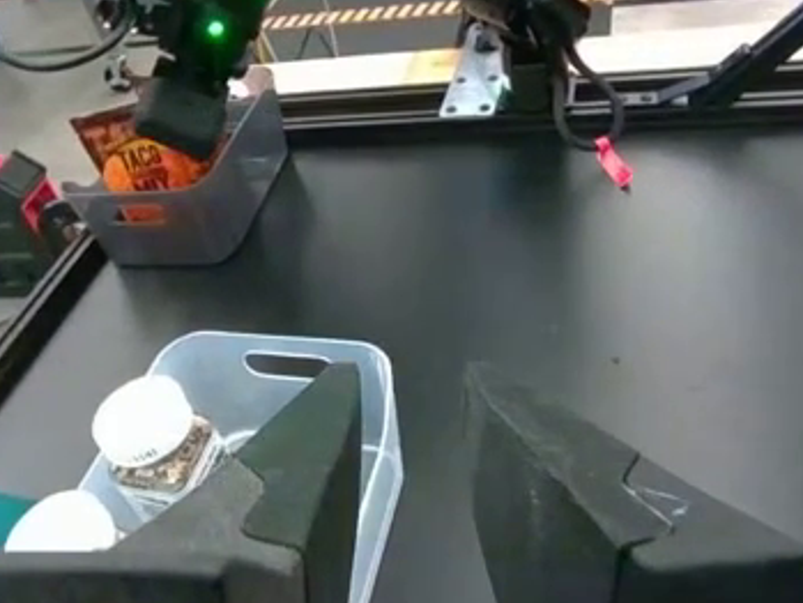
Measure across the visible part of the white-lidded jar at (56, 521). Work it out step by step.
Real size ≈ 4.0 cm
Edge pixels: (19, 521), (111, 521)
Size in pixels = 111 − 19 = 92 px
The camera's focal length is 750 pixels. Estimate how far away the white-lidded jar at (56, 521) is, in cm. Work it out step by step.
Distance = focal length × real size / size in pixels = 750 × 4.0 / 92 = 32.6 cm
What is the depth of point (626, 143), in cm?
62.0
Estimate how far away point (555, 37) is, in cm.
60.0
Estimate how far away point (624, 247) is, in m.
0.528
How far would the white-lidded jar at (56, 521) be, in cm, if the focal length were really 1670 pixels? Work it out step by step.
Distance = focal length × real size / size in pixels = 1670 × 4.0 / 92 = 72.6 cm
